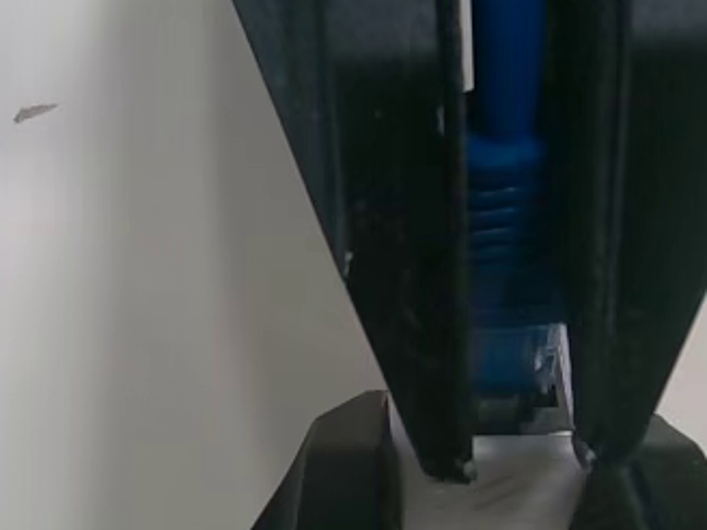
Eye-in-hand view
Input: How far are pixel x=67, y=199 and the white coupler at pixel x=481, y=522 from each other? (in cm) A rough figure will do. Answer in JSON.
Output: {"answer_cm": 8}
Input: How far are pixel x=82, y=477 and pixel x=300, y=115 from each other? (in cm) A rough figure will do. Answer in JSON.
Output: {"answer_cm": 8}
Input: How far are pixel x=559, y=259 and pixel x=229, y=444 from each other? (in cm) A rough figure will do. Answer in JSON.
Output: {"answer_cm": 6}
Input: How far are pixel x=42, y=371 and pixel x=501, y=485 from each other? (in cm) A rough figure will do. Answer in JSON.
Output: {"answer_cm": 7}
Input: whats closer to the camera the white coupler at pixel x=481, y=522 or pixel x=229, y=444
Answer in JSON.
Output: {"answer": "white coupler at pixel x=481, y=522"}
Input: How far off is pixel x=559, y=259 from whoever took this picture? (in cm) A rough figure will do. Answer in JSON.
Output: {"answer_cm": 6}
